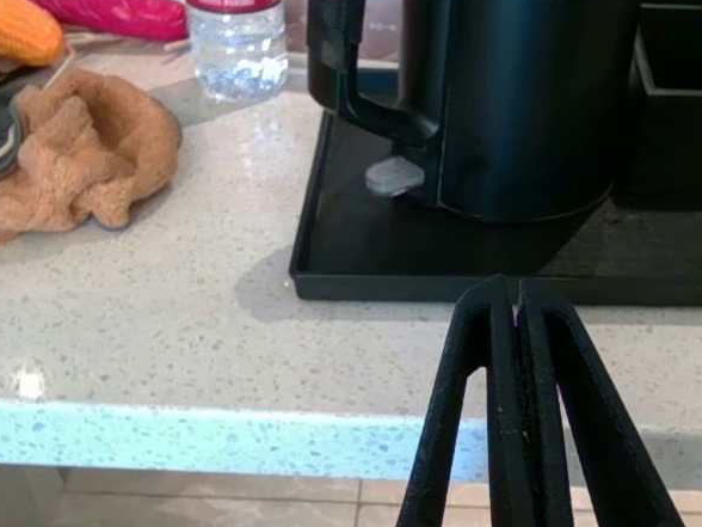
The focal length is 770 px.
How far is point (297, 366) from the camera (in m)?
0.36
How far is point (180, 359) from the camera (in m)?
0.36
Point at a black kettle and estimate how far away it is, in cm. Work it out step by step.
Position in the image: (500, 117)
Endpoints: (309, 64), (629, 64)
Span in the image = 629 - 309 = 320 px
Real span ~ 17.1 cm
Depth = focal length * real span / span in the image = 770 * 17.1 / 320 = 41.1 cm
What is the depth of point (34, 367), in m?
0.36
